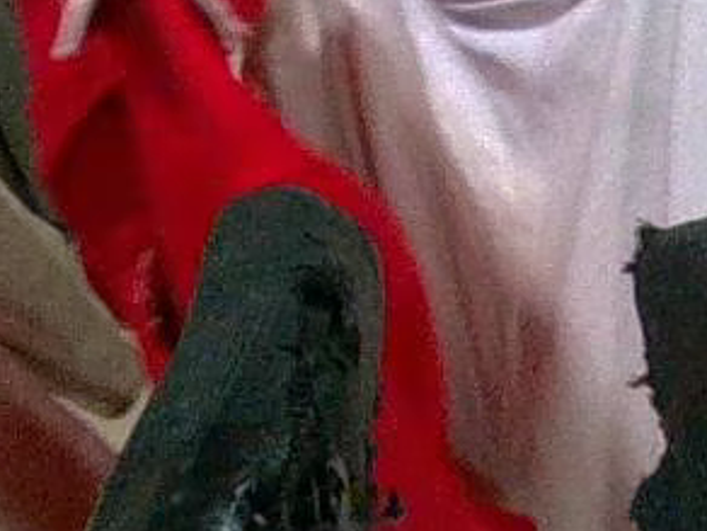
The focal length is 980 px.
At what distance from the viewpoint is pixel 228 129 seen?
211 millimetres

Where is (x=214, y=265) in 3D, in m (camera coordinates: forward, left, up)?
(0.084, 0.012, 0.000)

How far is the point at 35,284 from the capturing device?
0.542 meters

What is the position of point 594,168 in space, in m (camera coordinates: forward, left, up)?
(0.288, -0.072, 0.029)

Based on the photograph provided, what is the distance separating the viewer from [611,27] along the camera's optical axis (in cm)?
25.1

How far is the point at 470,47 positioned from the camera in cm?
30.8

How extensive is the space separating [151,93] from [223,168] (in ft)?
0.121

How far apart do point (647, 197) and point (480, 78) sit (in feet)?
0.239

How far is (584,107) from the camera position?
0.278m

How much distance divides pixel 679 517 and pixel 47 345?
49.1cm

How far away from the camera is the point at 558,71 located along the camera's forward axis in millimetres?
281

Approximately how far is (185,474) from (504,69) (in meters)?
0.256

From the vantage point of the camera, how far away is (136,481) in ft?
0.213

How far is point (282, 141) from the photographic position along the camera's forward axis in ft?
0.691

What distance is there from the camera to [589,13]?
256mm

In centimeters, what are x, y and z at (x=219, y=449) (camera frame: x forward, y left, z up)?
(6.4, 0.8, -1.1)
